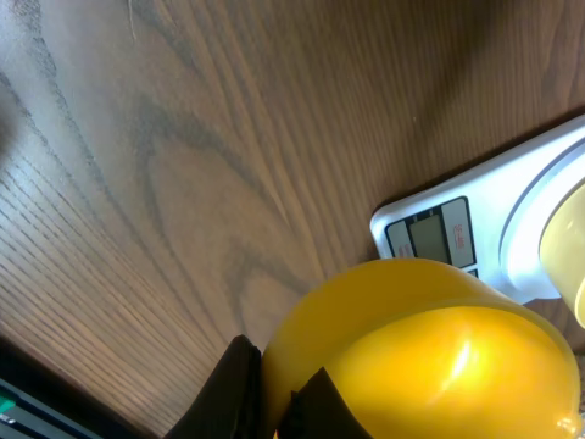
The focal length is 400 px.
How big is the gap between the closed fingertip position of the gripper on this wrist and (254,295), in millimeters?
190

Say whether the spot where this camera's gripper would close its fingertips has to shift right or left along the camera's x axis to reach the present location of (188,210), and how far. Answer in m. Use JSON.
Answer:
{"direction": "left", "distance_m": 0.056}

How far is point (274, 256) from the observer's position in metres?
0.267

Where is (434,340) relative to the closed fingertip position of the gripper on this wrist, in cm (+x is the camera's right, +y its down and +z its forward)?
(4.2, -0.3, 0.7)

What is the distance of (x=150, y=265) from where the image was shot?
0.245 meters

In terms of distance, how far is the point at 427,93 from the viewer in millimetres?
231

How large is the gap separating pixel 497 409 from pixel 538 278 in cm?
23.1

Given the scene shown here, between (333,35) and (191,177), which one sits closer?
(333,35)

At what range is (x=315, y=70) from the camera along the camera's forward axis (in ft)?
0.677

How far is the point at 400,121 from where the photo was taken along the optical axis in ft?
0.777

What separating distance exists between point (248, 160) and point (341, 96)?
0.062m

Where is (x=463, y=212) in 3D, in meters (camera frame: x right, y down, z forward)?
(0.111, -0.004, 0.262)

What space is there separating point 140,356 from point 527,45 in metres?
0.323

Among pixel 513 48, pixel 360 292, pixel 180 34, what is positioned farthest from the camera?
pixel 513 48

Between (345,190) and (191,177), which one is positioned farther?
(345,190)

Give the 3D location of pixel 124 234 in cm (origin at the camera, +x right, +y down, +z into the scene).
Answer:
(-9.9, 0.9, 22.8)

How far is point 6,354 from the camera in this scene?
0.251m

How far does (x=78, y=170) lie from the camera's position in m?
0.200

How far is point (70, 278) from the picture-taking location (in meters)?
0.234

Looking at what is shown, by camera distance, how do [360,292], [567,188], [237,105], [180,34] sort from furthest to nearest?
[567,188] > [237,105] > [180,34] > [360,292]

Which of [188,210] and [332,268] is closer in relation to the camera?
[188,210]

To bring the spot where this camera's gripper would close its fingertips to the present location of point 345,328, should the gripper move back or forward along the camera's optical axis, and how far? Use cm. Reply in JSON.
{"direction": "back", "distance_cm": 1.7}

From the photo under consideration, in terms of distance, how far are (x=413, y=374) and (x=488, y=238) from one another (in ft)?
0.673

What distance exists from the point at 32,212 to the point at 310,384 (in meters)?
0.201

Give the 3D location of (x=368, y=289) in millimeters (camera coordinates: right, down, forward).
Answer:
(16, 15, 85)

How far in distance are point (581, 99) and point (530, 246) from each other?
3.97 inches

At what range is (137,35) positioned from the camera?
176 millimetres
